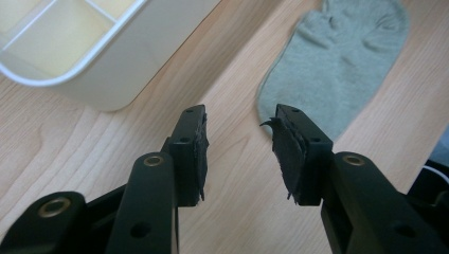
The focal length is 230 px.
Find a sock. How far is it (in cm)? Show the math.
Pixel: (324, 76)
Endpoints: (291, 37), (376, 89)
Size in the image = sqrt((376 - 291)**2 + (89 - 37)**2) = 100 px
True size ~ 8.4 cm
Distance = focal length * true size / size in the image = 230 * 8.4 / 100 = 19.3 cm
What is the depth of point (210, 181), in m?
0.17
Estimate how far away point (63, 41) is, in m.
0.17
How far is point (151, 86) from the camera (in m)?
0.19
